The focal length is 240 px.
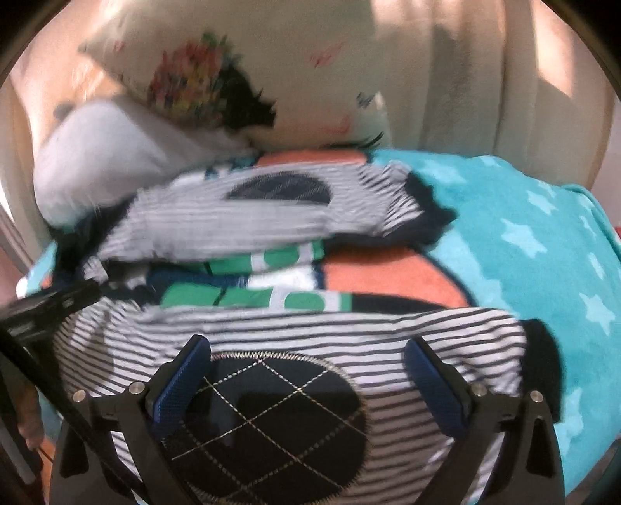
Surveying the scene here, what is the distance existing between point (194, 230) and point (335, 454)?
0.159 meters

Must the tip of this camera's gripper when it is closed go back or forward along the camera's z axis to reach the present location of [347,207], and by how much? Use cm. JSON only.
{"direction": "forward", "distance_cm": 4.4}

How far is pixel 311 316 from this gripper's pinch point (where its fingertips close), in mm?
9

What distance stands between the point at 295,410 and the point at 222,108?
0.276 meters

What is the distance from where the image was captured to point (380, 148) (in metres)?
0.273

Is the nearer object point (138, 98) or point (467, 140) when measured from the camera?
point (138, 98)

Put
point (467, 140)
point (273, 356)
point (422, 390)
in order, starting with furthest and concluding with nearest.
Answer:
point (467, 140), point (273, 356), point (422, 390)

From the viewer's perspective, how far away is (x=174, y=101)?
0.190 metres

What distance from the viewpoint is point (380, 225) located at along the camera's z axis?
0.150 metres

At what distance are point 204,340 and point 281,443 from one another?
0.062 metres

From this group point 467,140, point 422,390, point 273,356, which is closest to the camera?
point 422,390

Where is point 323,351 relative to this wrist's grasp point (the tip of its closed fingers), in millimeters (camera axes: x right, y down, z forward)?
(7, 7, -12)

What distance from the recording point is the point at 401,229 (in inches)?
5.88

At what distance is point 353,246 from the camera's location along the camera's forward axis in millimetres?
165

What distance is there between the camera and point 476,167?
0.736 ft

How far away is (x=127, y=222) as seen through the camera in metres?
0.158

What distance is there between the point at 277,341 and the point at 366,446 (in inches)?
2.81

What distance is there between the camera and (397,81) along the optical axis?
21.0 cm

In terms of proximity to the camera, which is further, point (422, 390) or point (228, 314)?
point (228, 314)

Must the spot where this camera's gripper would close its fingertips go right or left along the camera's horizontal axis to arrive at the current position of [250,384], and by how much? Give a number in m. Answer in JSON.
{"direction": "left", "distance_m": 0.029}

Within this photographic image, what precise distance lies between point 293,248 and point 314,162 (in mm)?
129

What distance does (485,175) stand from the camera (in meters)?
0.214

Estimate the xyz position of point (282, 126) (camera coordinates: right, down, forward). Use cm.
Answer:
(-2.7, -16.0, 23.5)

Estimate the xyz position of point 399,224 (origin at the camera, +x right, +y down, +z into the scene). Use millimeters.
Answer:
(63, -29, 152)

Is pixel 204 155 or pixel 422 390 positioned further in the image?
pixel 204 155

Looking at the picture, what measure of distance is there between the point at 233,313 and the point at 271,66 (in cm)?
21.3

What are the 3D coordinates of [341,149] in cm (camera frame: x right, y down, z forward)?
(4.2, -14.3, 26.2)
